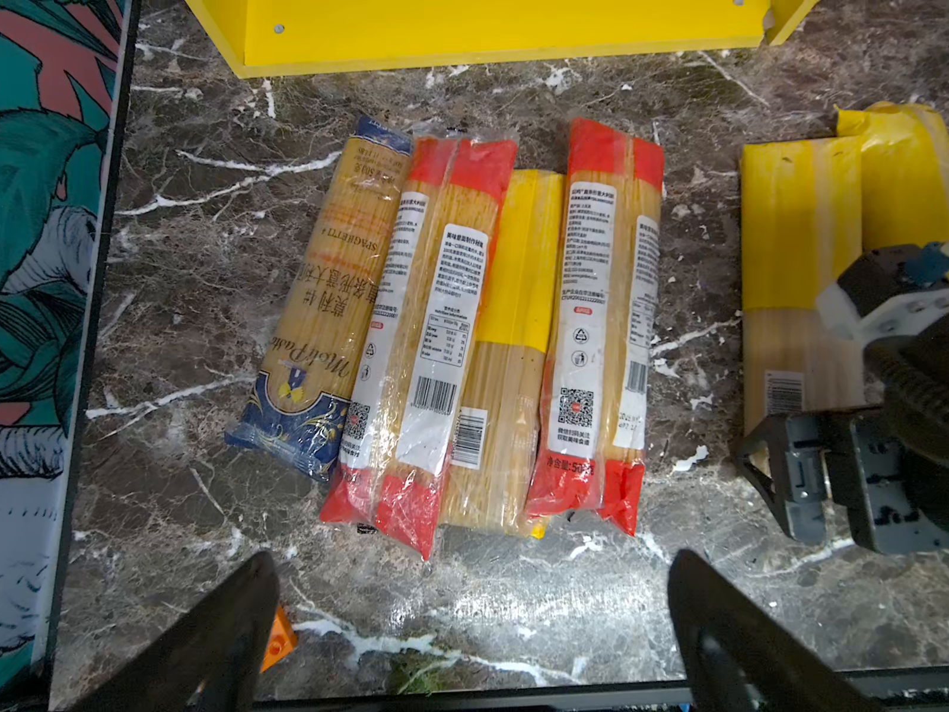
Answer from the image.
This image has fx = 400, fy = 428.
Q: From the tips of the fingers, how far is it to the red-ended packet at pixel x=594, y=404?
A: About 19.3 centimetres.
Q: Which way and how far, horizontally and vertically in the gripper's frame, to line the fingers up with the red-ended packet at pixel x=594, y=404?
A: 8.3 centimetres right, 6.7 centimetres down.
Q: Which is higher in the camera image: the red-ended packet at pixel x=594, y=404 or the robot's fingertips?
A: The red-ended packet at pixel x=594, y=404.
